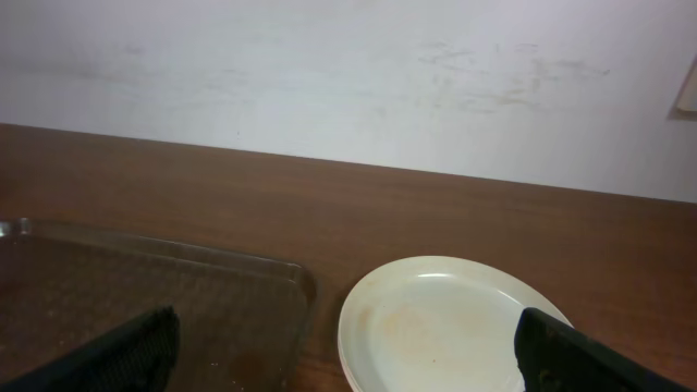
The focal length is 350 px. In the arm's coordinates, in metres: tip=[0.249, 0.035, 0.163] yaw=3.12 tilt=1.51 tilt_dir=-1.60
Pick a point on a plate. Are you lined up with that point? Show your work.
Plate: at (431, 310)
Going straight down, the gripper lands: below the picture
Error right in the picture ≈ 0.083 m
Error up in the picture ≈ 0.171 m
Picture right, in the arm's axes = (cos(yaw), sin(yaw)) = (cos(3.12), sin(3.12)) = (-1.000, 0.022)
Picture up, in the arm's axes = (-sin(yaw), cos(yaw)) = (-0.022, -1.000)
Move = error right × picture right + error up × picture up = 0.083 × (-1.000, 0.022) + 0.171 × (-0.022, -1.000) = (-0.087, -0.169) m
New position = tip + move = (0.249, 0.035) + (-0.087, -0.169) = (0.162, -0.134) m
Length of the move = √((-0.087)² + (-0.169)²) = 0.190 m
Lined up (within 0.02 m)? 0.190 ≥ 0.02, so no
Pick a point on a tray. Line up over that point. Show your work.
Tray: at (85, 277)
Going straight down, the gripper lands: below the picture
Error right in the picture ≈ -0.262 m
Error up in the picture ≈ 0.208 m
Picture right, in the arm's axes = (cos(yaw), sin(yaw)) = (cos(3.12), sin(3.12)) = (-1.000, 0.022)
Picture up, in the arm's axes = (-sin(yaw), cos(yaw)) = (-0.022, -1.000)
Move = error right × picture right + error up × picture up = -0.262 × (-1.000, 0.022) + 0.208 × (-0.022, -1.000) = (0.257, -0.214) m
New position = tip + move = (0.249, 0.035) + (0.257, -0.214) = (0.506, -0.179) m
Length of the move = √(0.257² + (-0.214)²) = 0.334 m
Lined up before moving (within 0.02 m)? 0.334 ≥ 0.02, so no
